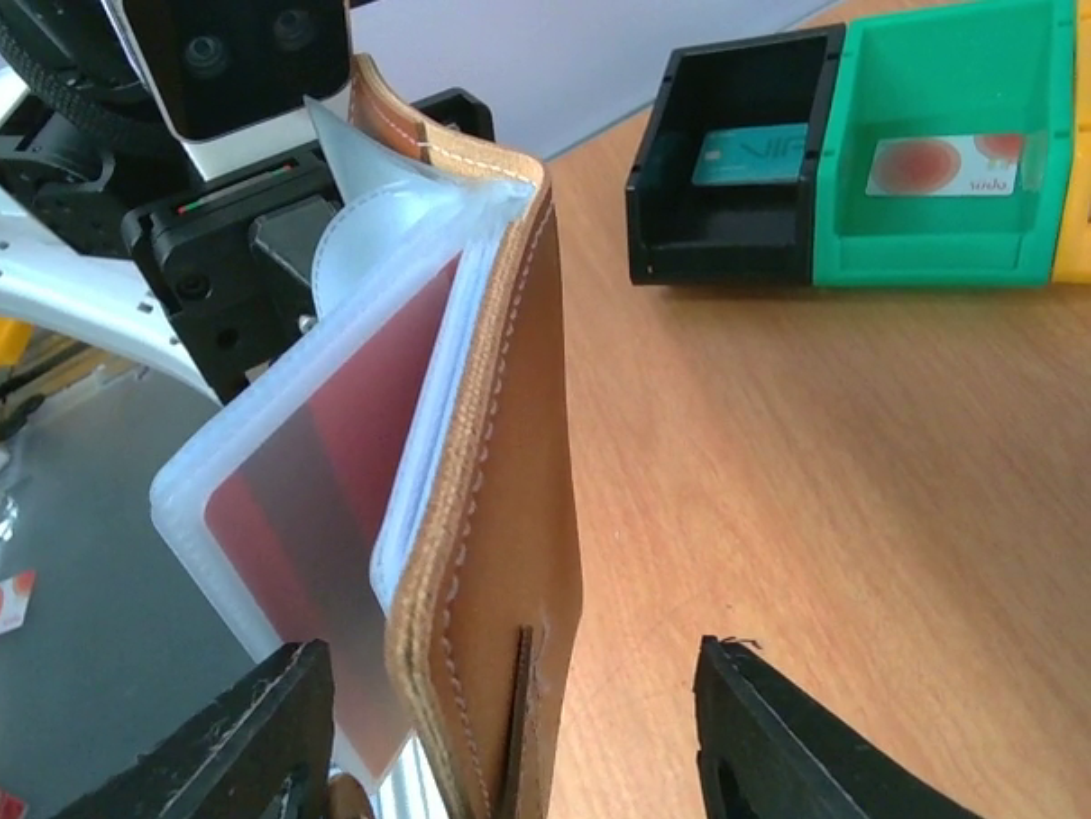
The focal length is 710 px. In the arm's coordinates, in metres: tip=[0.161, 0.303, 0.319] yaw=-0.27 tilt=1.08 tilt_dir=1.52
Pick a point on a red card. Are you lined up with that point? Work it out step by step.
Red card: pixel (345, 442)
Where the gripper would land, going straight down: (513, 679)
Offset right in the image ≈ -0.009 m
Offset up in the image ≈ 0.020 m
Image right, in the arm's axes = (cos(yaw), sin(yaw)) = (cos(-0.27), sin(-0.27)) = (0.964, -0.267)
Image up, in the arm's axes = (-sin(yaw), cos(yaw)) = (0.267, 0.964)
Move = offset right × image right + offset up × image up = -0.009 × (0.964, -0.267) + 0.020 × (0.267, 0.964) = (-0.003, 0.022) m
Goal = tip + move = (0.161, 0.303) + (-0.003, 0.022) = (0.158, 0.325) m
Length of the move = √((-0.003)² + 0.022²) = 0.022 m
Lined up (within 0.02 m)? 0.022 ≥ 0.02, so no
